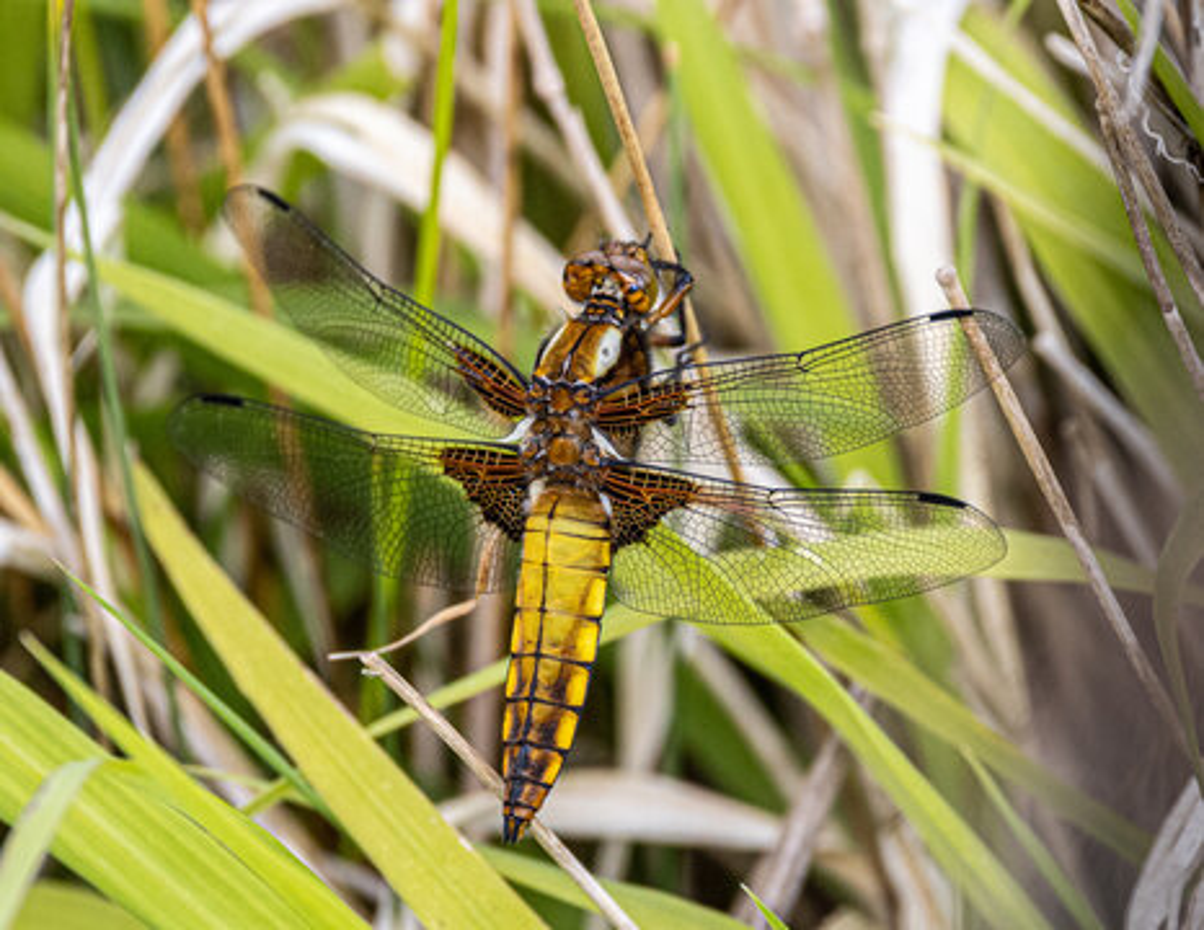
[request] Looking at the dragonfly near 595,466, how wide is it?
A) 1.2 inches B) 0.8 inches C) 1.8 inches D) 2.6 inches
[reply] D
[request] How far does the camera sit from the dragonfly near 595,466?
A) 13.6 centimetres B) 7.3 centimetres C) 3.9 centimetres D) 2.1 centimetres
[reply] A
